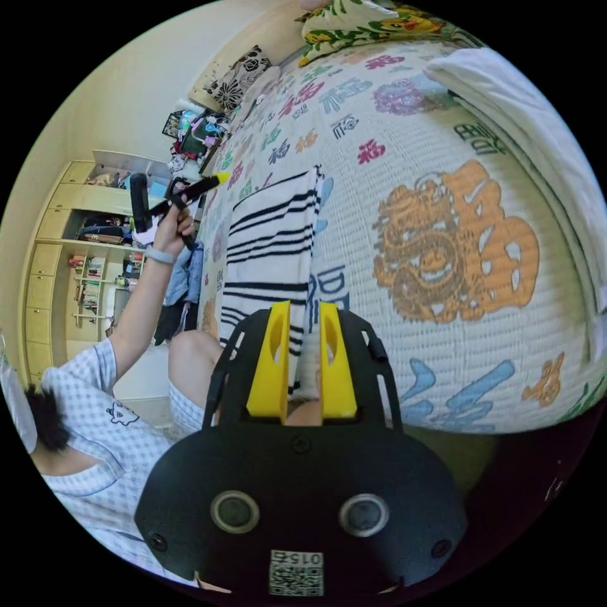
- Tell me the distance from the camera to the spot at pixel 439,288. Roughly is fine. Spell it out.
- thirteen centimetres
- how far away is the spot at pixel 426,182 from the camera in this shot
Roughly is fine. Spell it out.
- thirteen centimetres
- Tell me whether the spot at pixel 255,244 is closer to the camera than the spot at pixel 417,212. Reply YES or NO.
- NO
